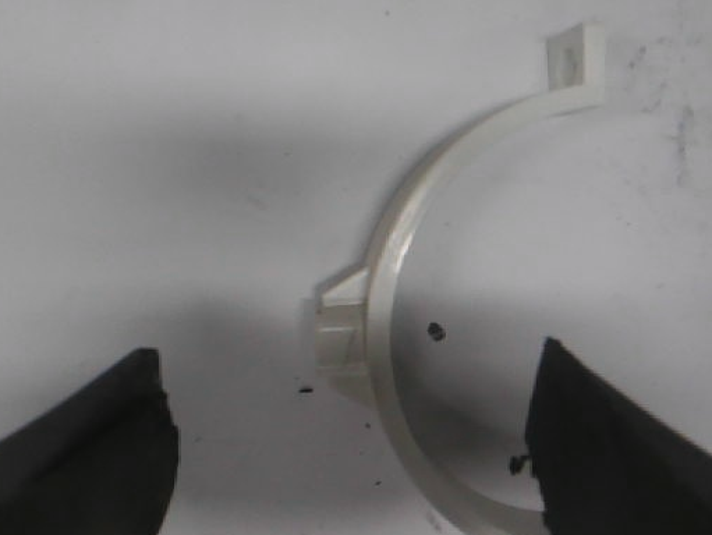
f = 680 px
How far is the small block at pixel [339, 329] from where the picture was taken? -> 169 mm
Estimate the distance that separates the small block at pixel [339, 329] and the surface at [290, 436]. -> 32 mm
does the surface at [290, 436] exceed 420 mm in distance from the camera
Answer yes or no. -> no
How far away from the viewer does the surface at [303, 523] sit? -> 179 mm
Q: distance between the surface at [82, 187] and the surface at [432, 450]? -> 110 mm
